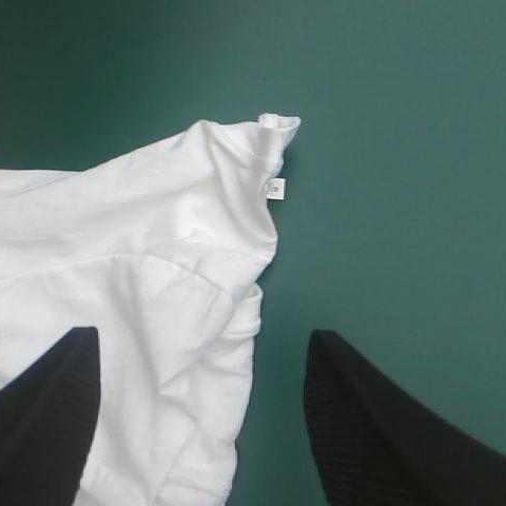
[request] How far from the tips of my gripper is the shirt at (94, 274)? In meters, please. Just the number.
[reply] 0.259
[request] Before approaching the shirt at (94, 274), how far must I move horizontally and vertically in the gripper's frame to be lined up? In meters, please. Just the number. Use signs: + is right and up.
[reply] [-0.075, -0.089]
